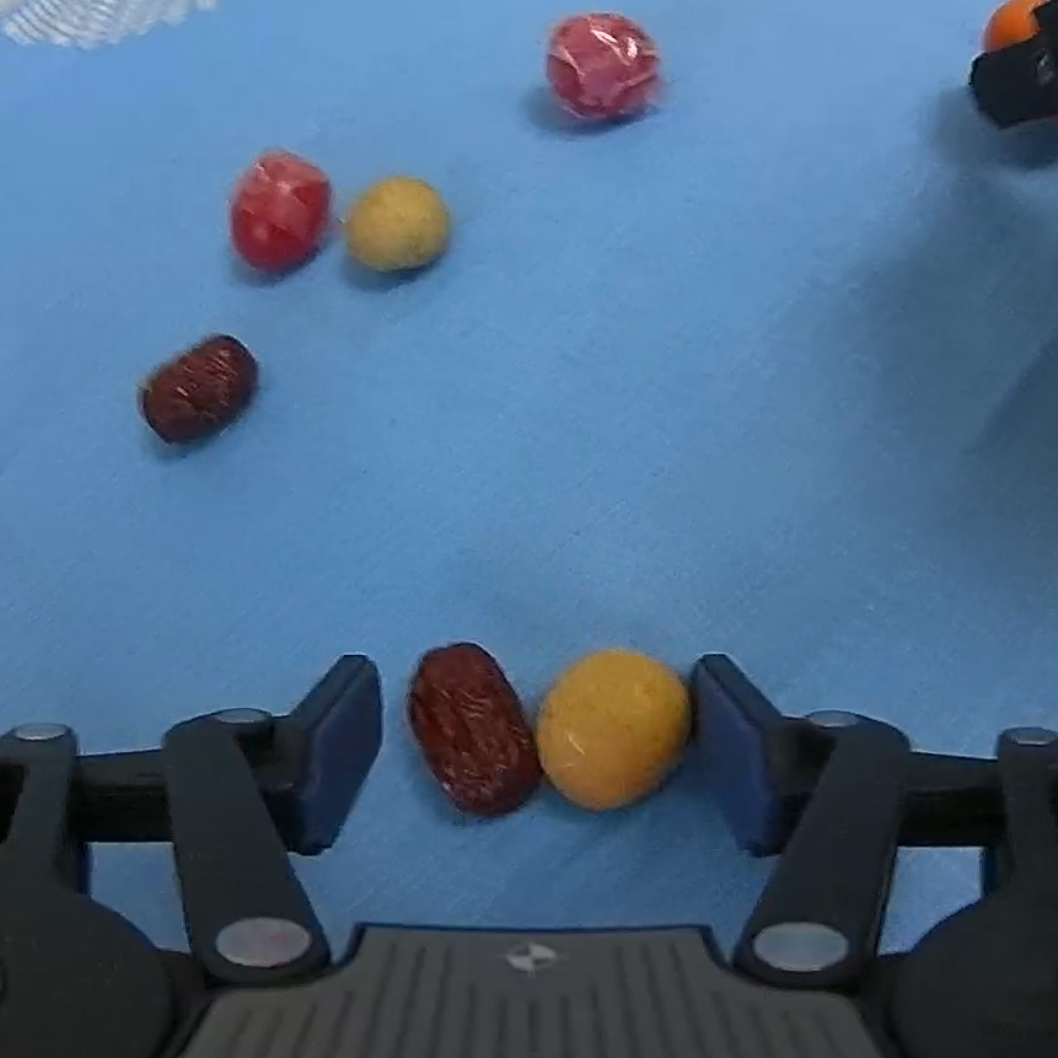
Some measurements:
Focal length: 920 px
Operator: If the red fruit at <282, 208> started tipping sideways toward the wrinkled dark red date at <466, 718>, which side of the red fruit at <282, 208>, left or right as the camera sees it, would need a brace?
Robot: Right
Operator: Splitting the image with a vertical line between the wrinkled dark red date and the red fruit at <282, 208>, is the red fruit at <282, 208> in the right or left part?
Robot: Left
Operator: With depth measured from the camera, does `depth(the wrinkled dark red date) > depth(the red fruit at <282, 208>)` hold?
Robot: No
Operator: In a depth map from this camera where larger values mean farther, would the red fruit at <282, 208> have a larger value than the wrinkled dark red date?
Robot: Yes
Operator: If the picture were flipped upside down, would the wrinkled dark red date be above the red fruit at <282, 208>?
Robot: Yes
